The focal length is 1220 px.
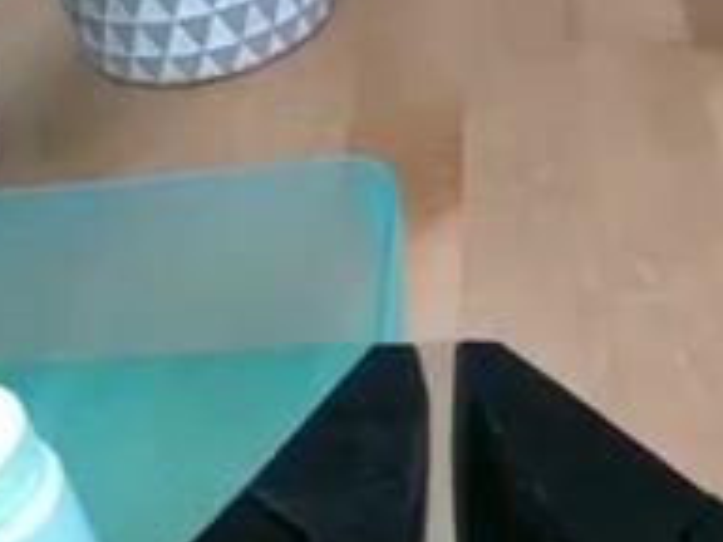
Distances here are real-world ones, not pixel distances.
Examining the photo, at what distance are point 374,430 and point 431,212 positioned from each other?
1.201 feet

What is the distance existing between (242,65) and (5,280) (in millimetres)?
190

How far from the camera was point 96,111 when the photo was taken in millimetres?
545

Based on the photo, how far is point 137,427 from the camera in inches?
15.21

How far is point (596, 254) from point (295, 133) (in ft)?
0.480

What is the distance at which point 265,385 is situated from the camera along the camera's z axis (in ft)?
1.289

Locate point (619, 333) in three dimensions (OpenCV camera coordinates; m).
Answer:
(0.080, 0.019, 0.389)

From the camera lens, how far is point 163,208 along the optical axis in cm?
37.3

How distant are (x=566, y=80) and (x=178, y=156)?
0.536 feet

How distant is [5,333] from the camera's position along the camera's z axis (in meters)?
0.407

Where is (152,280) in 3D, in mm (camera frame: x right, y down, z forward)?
(-68, 3, 390)

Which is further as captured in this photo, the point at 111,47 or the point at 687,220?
the point at 111,47

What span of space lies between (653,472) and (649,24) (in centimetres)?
47.2

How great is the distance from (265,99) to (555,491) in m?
0.465

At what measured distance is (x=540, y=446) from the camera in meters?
0.084

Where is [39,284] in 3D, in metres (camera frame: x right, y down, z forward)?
(-0.106, 0.004, 0.395)

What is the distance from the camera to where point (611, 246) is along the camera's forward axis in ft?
1.375

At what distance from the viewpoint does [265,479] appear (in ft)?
0.254

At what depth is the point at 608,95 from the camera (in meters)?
0.490
